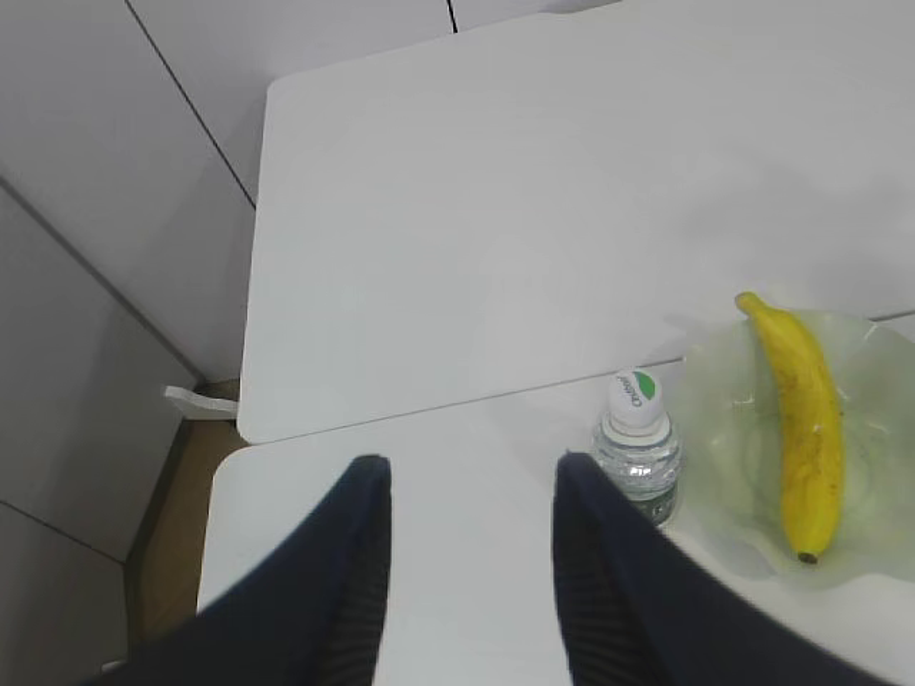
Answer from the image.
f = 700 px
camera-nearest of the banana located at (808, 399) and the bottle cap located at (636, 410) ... The bottle cap.
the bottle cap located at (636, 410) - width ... 0.029 m.
